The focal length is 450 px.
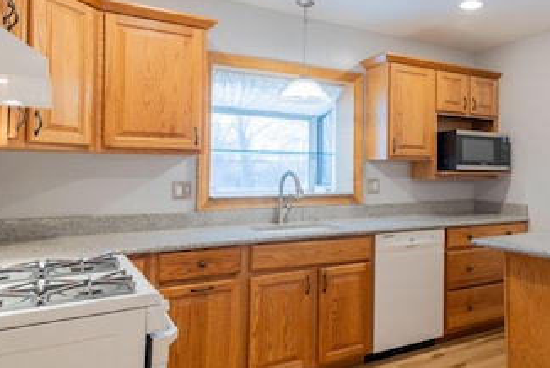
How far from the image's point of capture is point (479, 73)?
139 inches

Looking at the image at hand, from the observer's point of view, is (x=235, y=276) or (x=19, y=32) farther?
(x=235, y=276)

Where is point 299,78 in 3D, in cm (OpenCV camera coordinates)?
(19, -75, 319)

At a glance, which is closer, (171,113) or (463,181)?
(171,113)

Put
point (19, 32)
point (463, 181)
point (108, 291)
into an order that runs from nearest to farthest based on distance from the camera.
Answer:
point (108, 291)
point (19, 32)
point (463, 181)

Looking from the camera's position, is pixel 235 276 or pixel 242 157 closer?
pixel 235 276

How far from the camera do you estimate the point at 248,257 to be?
8.44 feet

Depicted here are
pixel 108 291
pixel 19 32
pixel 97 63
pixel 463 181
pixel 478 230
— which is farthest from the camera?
pixel 463 181

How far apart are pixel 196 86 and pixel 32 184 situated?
0.98 meters

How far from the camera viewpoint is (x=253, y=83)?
3258 millimetres

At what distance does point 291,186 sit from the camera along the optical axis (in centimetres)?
335

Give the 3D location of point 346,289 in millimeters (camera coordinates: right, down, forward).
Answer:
(467, 657, 2829)

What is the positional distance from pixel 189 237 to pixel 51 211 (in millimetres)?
745

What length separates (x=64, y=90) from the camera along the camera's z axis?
93.6 inches

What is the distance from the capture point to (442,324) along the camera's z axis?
309cm

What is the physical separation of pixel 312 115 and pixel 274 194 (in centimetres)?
73

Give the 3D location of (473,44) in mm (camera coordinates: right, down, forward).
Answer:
(1758, -1239, 3690)

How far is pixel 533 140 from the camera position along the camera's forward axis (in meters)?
3.31

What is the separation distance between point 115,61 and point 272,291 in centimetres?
149

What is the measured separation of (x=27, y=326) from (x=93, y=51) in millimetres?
1592

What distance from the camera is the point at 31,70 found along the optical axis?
3.95 ft

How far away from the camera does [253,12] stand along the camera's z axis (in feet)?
10.3

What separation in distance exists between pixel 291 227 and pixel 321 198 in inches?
16.3
